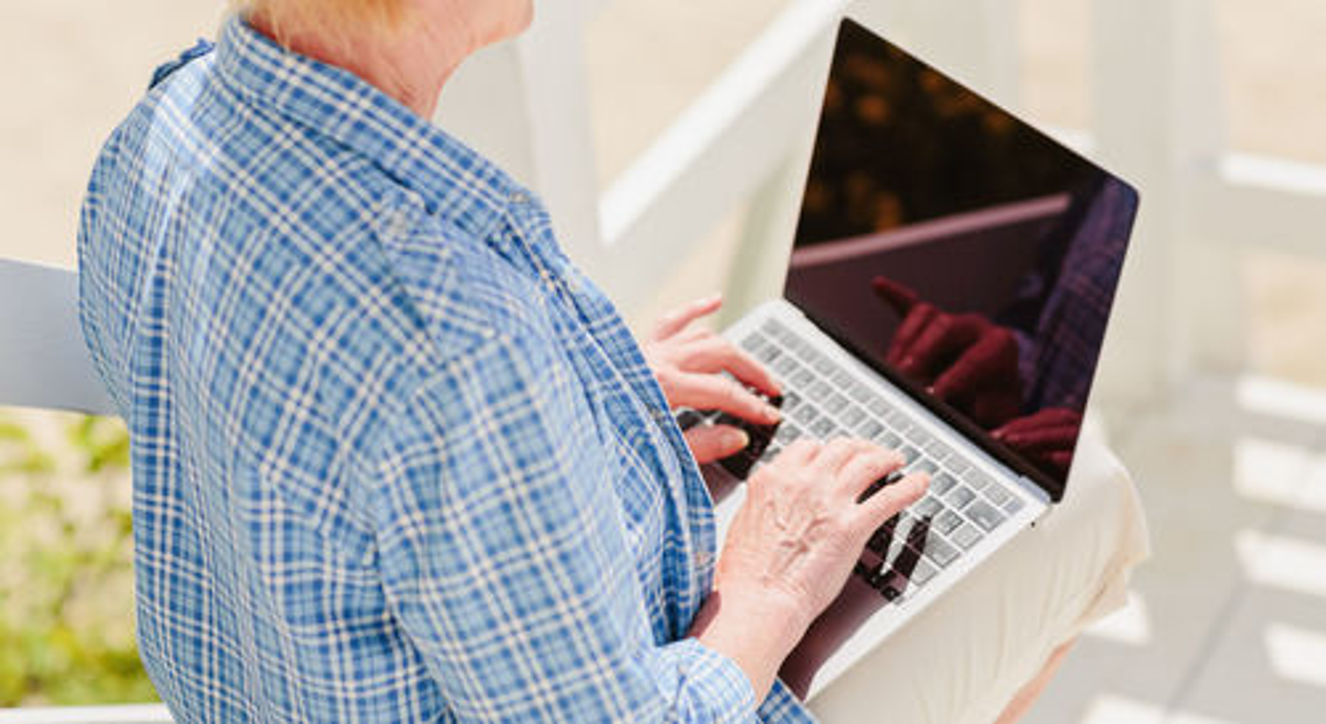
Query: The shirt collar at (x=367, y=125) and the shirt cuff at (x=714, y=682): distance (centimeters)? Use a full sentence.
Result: The distance separating the shirt collar at (x=367, y=125) and the shirt cuff at (x=714, y=682) is roughly 33.6 centimeters.
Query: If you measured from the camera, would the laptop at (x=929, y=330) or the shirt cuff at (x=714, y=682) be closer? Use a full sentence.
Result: Of the laptop at (x=929, y=330) and the shirt cuff at (x=714, y=682), the camera is closer to the shirt cuff.
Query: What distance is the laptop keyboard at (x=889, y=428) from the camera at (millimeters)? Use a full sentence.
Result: The distance between the lens and the laptop keyboard at (x=889, y=428) is 1518 millimeters.
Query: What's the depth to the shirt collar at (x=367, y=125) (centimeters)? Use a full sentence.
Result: The shirt collar at (x=367, y=125) appears at a camera distance of 115.8 centimeters.
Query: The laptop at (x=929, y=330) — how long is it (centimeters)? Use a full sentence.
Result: The estimate for the length of the laptop at (x=929, y=330) is 37.0 centimeters.
